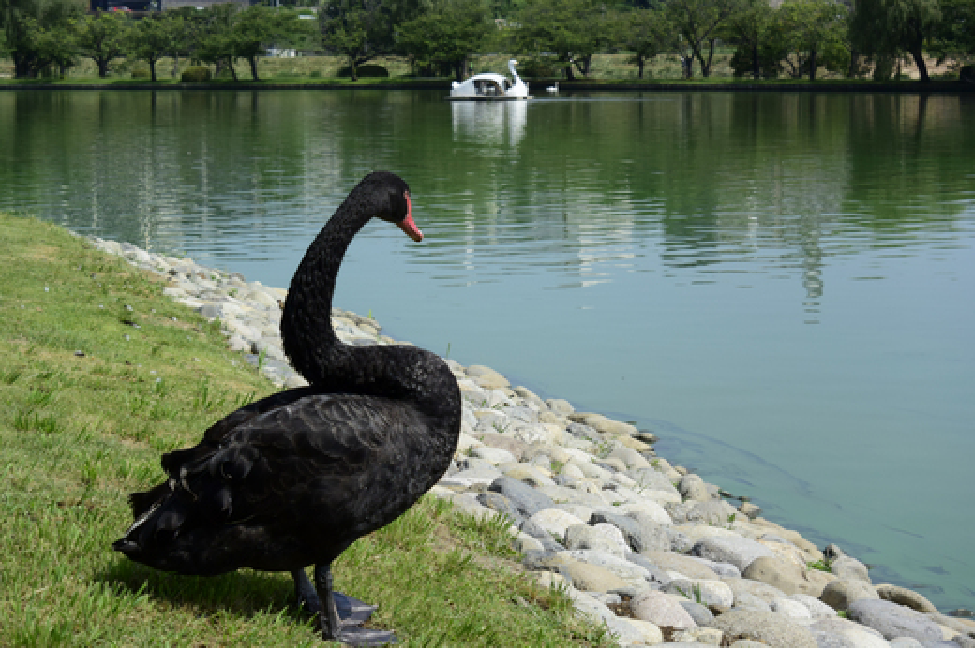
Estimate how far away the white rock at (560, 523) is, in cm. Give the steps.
Edge pixels: (529, 519), (585, 522)
True size ~ 39.5 cm
Apparent size = sqrt((585 - 529)**2 + (522 - 519)**2) = 56 px
Focal length ~ 980 px
Depth = focal length * true size / apparent size = 980 * 39.5 / 56 = 691.2 cm
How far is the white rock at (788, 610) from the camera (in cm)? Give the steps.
Edge pixels: (771, 602), (811, 617)
True size ~ 27.9 cm
Apparent size = sqrt((811 - 771)**2 + (617 - 602)**2) = 43 px
Depth = focal length * true size / apparent size = 980 * 27.9 / 43 = 635.9 cm
